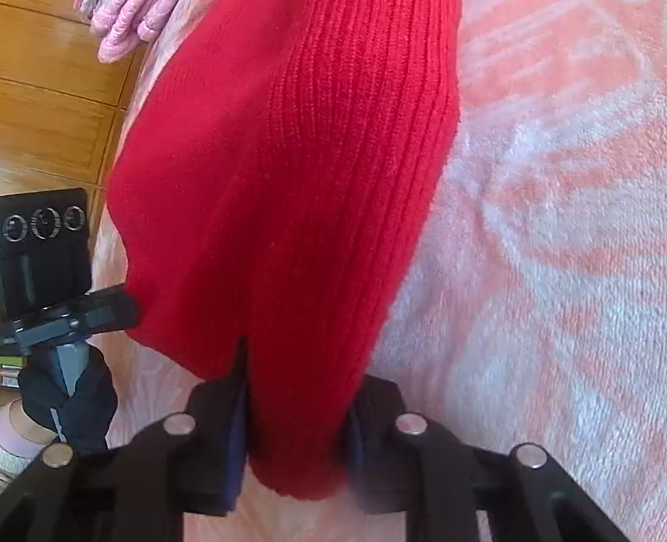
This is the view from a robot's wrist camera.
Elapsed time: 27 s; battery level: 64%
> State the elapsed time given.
The elapsed time is 27 s.
> Please estimate how far the surface at <399, 380> lies from the pink blanket seen at <620, 216>. Answer in cm. A rough figure will do.
8 cm
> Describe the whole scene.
A red knitted item lies across a plush, pinkish cloth, with one end between the dark jaws at the bottom of the view. At the left, a gloved hand holds another black gripping device that touches the edge of the red fabric. A pink knitted item and a brown tiled surface are visible in the upper left.
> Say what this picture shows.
A black gripper holds a red ribbed knitted item over a soft pink and white cloth, with a second gripper device at the left.
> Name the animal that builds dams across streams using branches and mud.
The beaver.
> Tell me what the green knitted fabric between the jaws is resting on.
The knitted fabric between the jaws is red, not green, and it rests on a pinkish plush cloth.
